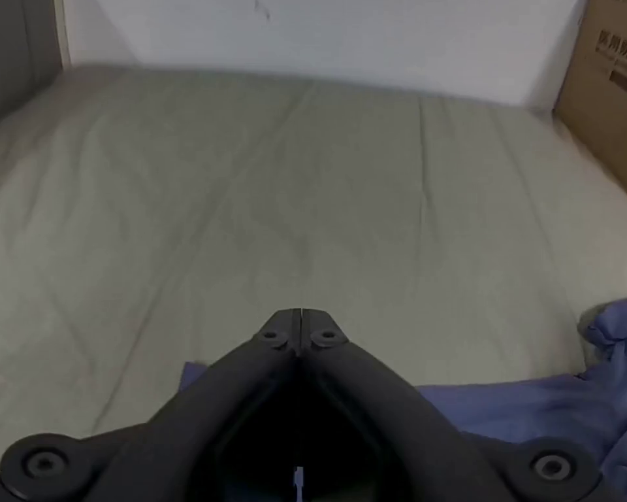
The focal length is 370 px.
Estimate depth: pixel (464, 178).
1) 2650 mm
2) 1632 mm
3) 619 mm
4) 1006 mm
-> 3
How far is it from pixel (524, 307) over to pixel (162, 134)?
1) 1342 mm
2) 633 mm
-> 2
For this image, is pixel (328, 263) less than 290 mm away from the camera?
1) Yes
2) No
-> 2
Camera-to-pixel (162, 134) range?
1) 429 mm
2) 605 mm
3) 305 mm
4) 852 mm
-> 2
Distance of pixel (376, 342) relative to pixel (106, 325)?
1) 277 mm
2) 493 mm
-> 1
Would you say pixel (524, 307) sits under 900 mm away from the camera?
1) Yes
2) No
-> 1
